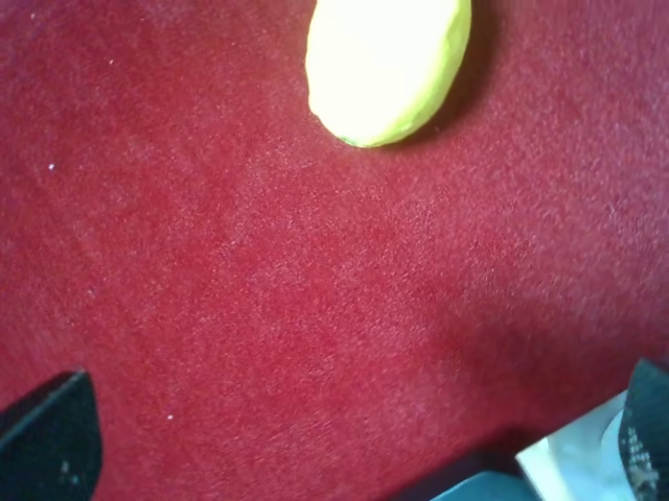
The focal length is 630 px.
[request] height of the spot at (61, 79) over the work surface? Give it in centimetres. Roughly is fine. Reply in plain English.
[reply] Relative to the work surface, the height of the spot at (61, 79) is 0cm.
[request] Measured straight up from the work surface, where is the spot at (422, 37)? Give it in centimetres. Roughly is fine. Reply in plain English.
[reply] Measured up from the work surface, the spot at (422, 37) is at 5cm.
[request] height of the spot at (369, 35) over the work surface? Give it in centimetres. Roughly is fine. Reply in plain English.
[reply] The spot at (369, 35) is 5cm above the work surface.
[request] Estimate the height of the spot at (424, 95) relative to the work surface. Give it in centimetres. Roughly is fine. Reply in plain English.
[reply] Relative to the work surface, the height of the spot at (424, 95) is 5cm.
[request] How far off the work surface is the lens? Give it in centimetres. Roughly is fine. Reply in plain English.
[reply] The camera is 28cm above the work surface.
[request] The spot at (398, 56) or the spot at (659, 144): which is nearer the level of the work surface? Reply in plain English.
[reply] Of the spot at (398, 56) and the spot at (659, 144), the spot at (659, 144) is lower.
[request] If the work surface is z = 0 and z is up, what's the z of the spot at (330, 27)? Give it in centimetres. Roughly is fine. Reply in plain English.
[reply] Measured up from the work surface, the spot at (330, 27) is at 5cm.
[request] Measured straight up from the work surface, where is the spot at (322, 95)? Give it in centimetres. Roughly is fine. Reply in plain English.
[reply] Measured up from the work surface, the spot at (322, 95) is at 4cm.
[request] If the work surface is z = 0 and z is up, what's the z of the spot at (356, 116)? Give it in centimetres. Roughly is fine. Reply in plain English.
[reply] Relative to the work surface, the height of the spot at (356, 116) is 5cm.
